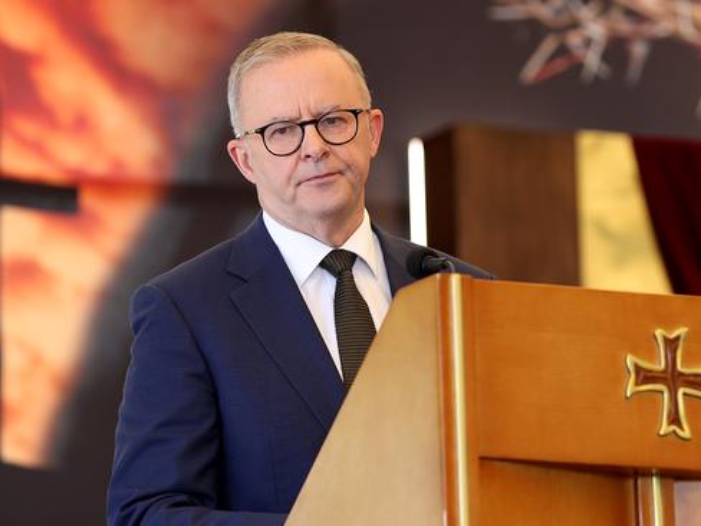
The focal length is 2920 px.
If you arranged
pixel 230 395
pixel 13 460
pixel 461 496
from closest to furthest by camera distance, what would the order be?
pixel 461 496, pixel 230 395, pixel 13 460

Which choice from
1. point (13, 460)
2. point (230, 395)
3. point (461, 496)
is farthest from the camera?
point (13, 460)

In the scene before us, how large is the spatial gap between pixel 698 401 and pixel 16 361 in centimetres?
813

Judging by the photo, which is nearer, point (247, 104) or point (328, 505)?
point (328, 505)

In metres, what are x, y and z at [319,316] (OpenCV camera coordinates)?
(-0.05, 0.09, 4.75)

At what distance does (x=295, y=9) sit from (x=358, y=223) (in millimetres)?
7487

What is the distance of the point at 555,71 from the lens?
42.9 ft

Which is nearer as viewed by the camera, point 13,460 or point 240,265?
point 240,265

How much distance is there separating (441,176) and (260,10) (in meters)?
1.03

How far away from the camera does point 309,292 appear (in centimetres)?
482

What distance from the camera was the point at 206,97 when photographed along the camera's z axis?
12.1m

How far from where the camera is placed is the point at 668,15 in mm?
13505

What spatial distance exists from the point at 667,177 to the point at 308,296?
8.23 m

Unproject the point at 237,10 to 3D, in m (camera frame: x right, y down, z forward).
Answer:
(-0.47, -1.06, 12.29)

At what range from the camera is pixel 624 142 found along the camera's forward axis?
42.0 ft

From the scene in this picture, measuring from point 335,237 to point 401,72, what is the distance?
7665mm

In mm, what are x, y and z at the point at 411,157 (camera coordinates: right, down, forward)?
(260, -449, 12422)

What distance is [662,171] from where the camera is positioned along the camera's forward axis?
12.9 metres

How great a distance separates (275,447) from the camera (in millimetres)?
4336

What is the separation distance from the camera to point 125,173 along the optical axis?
464 inches

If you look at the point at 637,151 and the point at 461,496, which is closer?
the point at 461,496

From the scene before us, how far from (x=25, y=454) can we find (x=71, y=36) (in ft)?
5.77

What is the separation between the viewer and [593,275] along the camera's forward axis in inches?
489
